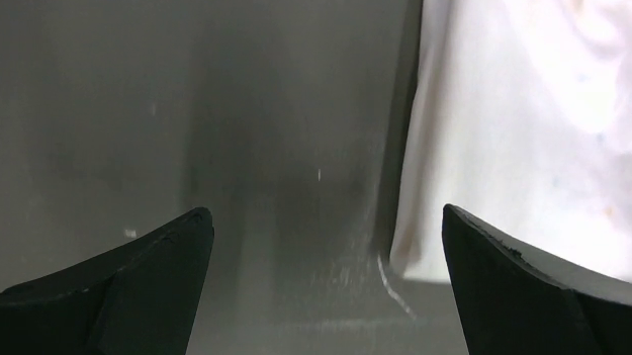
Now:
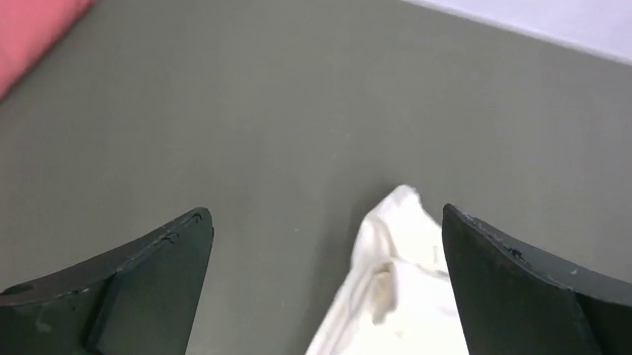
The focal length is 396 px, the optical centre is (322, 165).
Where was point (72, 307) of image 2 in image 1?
on the gripper
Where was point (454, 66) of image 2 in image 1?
out of view
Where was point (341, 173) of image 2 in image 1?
out of view
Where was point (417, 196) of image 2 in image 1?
out of view
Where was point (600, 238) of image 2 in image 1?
out of view
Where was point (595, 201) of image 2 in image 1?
out of view
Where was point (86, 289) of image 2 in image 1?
on the gripper
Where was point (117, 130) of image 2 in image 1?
out of view
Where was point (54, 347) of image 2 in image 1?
on the gripper
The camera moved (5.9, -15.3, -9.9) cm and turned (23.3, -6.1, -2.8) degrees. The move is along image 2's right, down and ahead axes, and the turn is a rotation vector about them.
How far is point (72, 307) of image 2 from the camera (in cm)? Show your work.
Same point in image 1: it moves with the camera, so can't triangulate
Depth ≈ 6.9 cm
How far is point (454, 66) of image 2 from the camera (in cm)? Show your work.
Same point in image 1: out of view, so can't triangulate
Depth ≈ 40.5 cm
